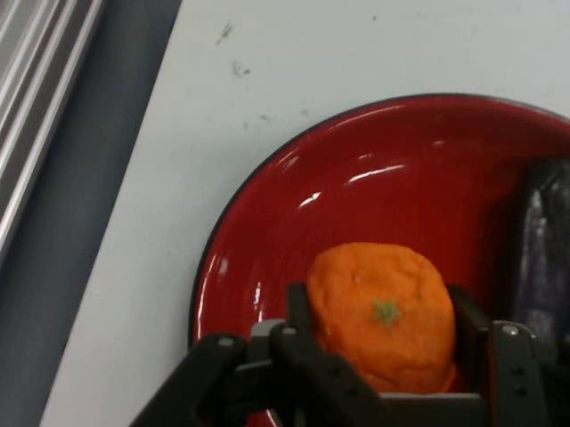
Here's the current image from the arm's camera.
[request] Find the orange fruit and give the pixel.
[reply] [384, 314]
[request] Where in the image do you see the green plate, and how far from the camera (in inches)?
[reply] No green plate in view, so I can't say.
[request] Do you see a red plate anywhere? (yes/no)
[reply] Yes
